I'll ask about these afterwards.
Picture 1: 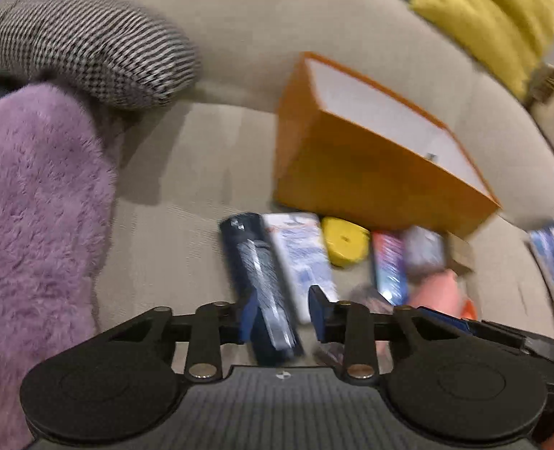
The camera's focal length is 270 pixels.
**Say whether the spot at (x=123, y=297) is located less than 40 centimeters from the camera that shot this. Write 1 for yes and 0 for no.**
1

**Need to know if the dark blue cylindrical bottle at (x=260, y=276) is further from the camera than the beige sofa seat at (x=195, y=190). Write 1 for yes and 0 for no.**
0

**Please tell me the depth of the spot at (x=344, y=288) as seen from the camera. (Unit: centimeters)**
28

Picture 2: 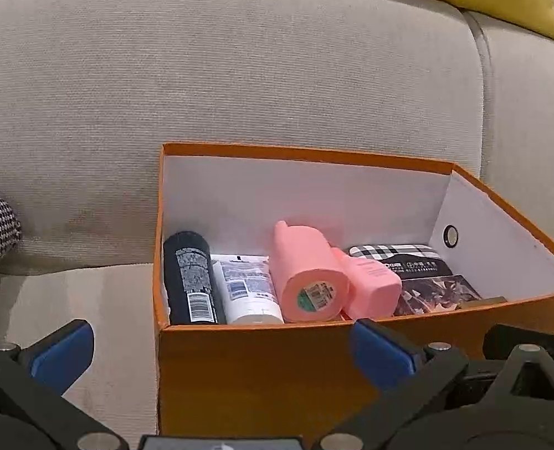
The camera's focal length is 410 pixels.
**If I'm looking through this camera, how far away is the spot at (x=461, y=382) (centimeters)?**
8

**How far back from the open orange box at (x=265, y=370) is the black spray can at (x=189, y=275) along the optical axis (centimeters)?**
14

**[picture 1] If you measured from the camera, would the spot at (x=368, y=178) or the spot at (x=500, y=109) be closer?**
spot at (x=368, y=178)

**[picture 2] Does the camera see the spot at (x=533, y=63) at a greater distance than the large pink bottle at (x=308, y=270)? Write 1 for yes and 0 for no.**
1

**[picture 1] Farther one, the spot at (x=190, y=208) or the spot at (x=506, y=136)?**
spot at (x=506, y=136)

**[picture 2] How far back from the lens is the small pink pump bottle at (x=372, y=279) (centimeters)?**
31

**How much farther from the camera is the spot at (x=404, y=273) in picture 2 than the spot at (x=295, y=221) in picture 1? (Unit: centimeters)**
11

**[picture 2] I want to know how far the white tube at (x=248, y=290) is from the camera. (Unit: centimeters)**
30

